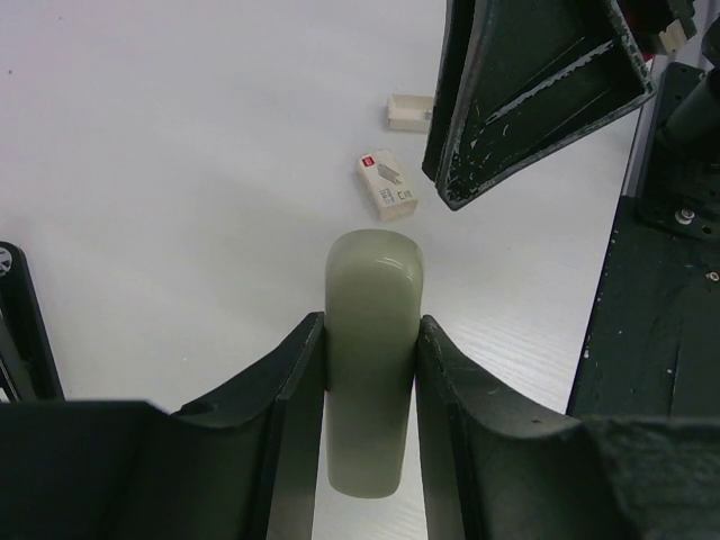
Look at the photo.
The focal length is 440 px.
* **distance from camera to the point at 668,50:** 142mm.
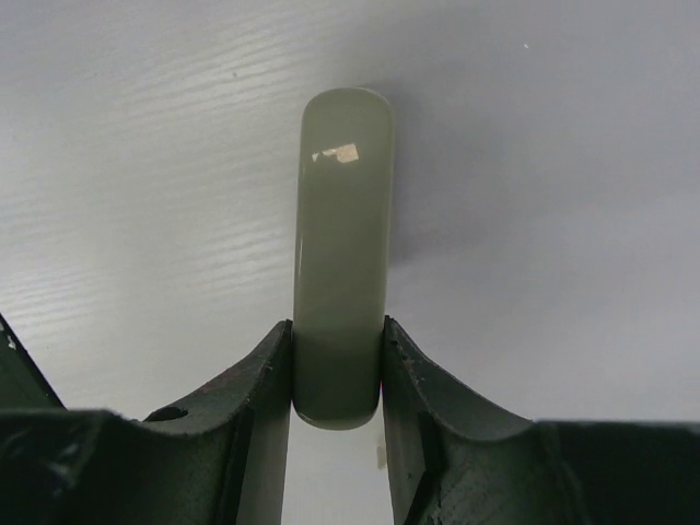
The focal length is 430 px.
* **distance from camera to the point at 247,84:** 158mm.
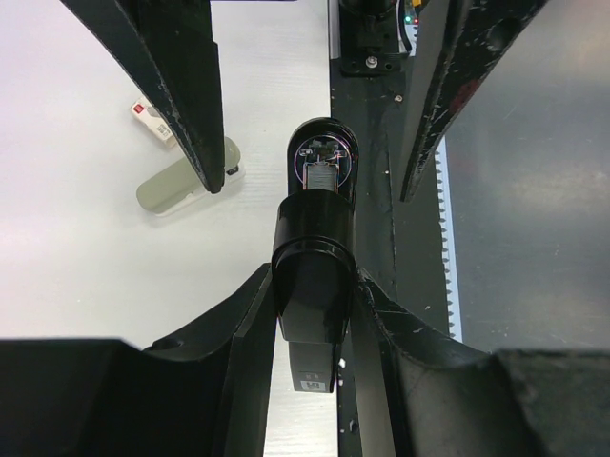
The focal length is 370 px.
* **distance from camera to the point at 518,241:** 406mm.
